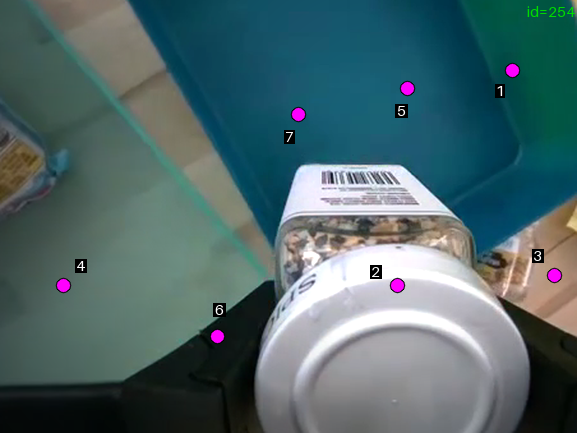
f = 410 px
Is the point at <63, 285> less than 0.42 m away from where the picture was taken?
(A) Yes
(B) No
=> (A)
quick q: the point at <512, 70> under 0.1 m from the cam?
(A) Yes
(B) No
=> (B)
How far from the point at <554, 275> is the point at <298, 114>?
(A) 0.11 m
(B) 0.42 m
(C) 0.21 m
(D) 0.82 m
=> (C)
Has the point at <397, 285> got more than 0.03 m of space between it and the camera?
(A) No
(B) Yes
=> (B)
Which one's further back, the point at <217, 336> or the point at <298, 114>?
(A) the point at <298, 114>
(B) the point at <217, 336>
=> (A)
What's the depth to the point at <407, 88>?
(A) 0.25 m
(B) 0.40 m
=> (A)
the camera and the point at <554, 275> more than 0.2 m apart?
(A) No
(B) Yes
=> (B)
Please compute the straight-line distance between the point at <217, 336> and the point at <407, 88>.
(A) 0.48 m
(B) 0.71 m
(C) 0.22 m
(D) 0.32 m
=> (C)
